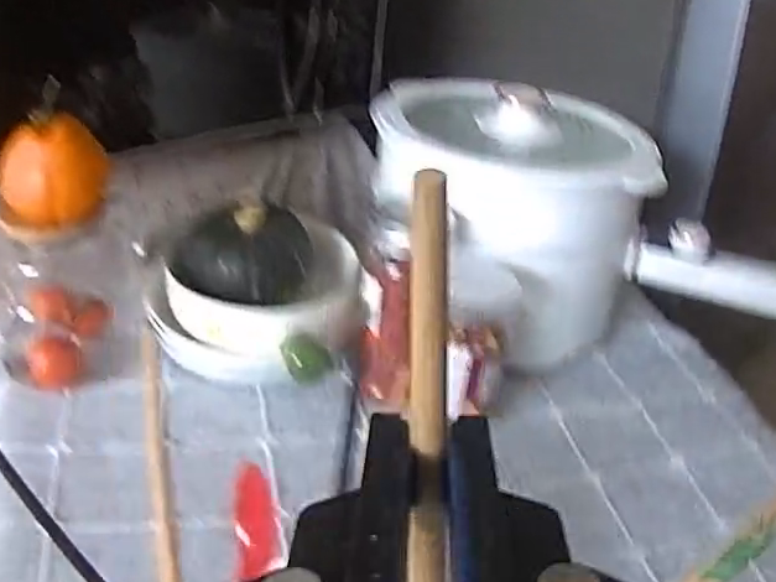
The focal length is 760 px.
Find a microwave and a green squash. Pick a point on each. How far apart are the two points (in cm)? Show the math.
Microwave: at (160, 1), depth ≈ 58.6 cm
Green squash: at (249, 253), depth ≈ 54.4 cm
Gap in the image plane ≈ 22.8 cm
Depth gap = 58.6 − 54.4 = 4.2 cm
Straight-line distance = √(gap in the image plane² + depth gap²) = √(22.8² + 4.2²) = 23.2 cm
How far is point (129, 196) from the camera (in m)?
0.67
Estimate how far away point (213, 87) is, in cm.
66.3
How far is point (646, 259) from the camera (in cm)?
60.6
